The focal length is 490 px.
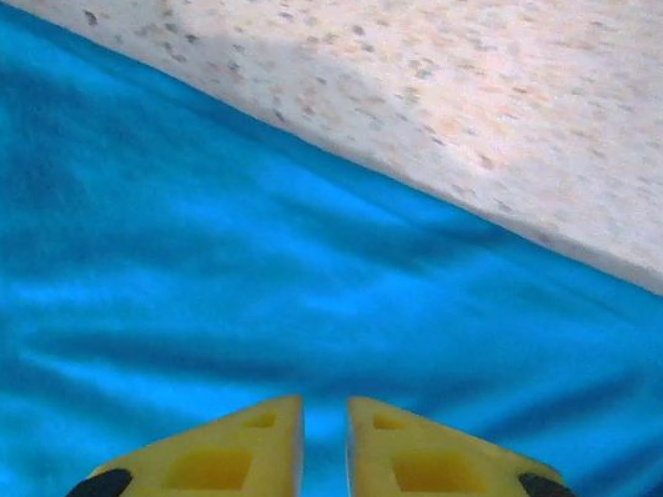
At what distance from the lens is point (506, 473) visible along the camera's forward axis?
6.4cm

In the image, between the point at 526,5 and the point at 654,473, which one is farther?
the point at 654,473

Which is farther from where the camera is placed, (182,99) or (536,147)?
(536,147)

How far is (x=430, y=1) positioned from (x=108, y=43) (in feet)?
0.34

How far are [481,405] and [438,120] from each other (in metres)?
0.10

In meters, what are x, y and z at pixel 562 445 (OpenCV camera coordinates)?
(0.091, 0.078, 0.194)

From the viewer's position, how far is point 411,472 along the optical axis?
0.07 metres

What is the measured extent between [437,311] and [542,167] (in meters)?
0.07

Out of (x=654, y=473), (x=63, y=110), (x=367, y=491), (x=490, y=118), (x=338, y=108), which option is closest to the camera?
(x=367, y=491)

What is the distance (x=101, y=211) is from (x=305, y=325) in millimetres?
66

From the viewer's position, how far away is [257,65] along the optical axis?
0.14 metres

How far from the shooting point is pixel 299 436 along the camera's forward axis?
0.08m

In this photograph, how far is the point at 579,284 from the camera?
194mm

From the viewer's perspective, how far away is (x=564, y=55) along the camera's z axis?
0.618ft

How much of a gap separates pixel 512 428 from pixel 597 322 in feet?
0.18

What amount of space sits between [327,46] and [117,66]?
0.06 meters

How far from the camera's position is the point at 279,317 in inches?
5.75

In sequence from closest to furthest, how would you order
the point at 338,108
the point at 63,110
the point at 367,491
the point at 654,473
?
the point at 367,491, the point at 63,110, the point at 338,108, the point at 654,473

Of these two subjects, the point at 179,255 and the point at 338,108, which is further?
the point at 338,108

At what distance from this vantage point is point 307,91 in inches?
5.90

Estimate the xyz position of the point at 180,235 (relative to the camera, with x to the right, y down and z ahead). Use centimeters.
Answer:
(-4.2, -0.4, 13.4)

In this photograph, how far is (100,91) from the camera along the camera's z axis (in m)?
0.12

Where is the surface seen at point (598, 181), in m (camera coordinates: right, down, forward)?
(0.108, -0.027, 0.199)
